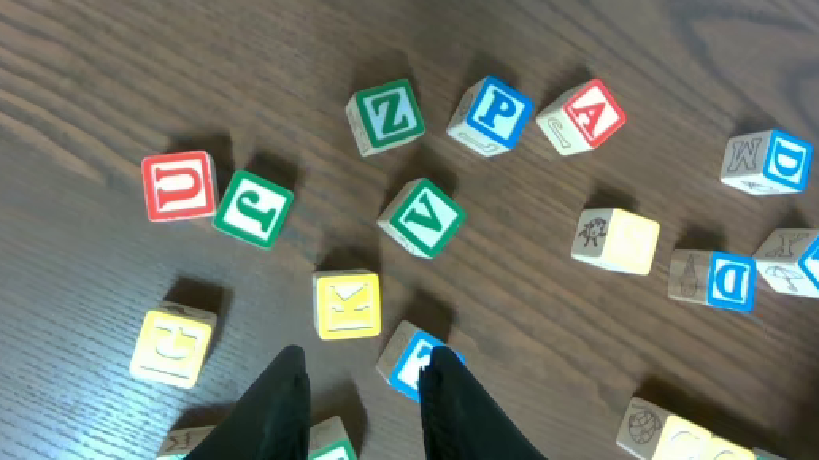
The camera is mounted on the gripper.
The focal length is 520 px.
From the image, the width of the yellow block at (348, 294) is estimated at 3.2 centimetres.
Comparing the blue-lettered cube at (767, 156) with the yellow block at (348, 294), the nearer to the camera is the yellow block.
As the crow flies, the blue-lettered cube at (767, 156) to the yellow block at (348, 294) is 25.7 centimetres.
